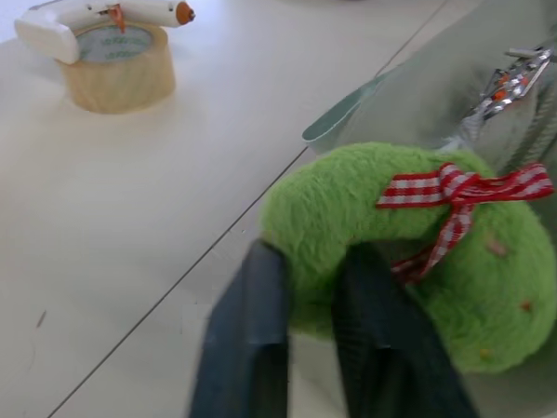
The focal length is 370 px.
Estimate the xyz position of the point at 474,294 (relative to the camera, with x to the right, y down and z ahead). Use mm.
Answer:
(42, 18, 79)

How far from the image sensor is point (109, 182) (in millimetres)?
292

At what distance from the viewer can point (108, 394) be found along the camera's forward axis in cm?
19.0

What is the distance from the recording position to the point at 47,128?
0.334 m

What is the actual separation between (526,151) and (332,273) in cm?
6.6

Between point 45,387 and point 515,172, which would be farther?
point 45,387

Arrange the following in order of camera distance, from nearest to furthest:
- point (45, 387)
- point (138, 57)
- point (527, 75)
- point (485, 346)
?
point (485, 346) < point (527, 75) < point (45, 387) < point (138, 57)

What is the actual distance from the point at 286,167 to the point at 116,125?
6.55 inches

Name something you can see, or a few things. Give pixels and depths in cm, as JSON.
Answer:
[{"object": "green plush keychain", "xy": [421, 242], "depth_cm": 8.5}]

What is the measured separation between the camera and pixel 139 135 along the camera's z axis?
1.093 ft

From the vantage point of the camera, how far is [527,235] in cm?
7.7

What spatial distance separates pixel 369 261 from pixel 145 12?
377 mm

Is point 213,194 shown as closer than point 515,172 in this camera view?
No

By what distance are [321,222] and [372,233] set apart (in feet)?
0.040

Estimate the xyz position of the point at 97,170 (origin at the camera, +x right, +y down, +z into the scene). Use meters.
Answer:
(-0.150, -0.032, 0.301)

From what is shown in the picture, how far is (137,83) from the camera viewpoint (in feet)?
1.134

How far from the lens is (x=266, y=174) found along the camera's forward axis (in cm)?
30.5

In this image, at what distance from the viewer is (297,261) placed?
0.252 ft
